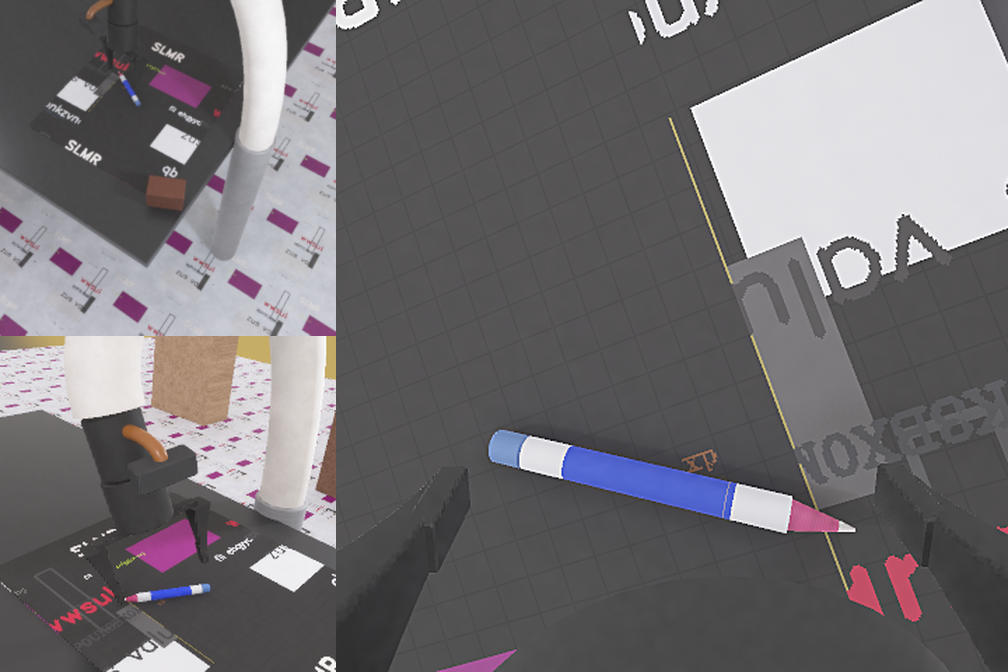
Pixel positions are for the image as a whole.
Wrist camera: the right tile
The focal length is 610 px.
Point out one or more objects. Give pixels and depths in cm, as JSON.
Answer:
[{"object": "pen", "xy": [659, 483], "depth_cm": 18.3}]

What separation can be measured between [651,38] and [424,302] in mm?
117

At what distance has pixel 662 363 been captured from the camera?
7.63 inches

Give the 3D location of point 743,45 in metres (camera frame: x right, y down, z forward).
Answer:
(0.022, -0.090, 0.189)

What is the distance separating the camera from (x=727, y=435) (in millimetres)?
190

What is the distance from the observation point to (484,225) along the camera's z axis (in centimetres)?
20.6

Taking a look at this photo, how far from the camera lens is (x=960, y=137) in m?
0.18

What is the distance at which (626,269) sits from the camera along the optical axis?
7.72 inches

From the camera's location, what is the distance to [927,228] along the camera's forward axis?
0.18 meters

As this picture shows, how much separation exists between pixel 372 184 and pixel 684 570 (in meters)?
0.17

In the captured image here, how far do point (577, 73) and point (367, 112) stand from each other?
8.0cm

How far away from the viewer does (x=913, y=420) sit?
0.18 metres

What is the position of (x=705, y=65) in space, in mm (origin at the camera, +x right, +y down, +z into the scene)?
(10, -85, 191)

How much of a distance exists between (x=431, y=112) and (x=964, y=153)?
6.79 inches

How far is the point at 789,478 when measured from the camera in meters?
0.19
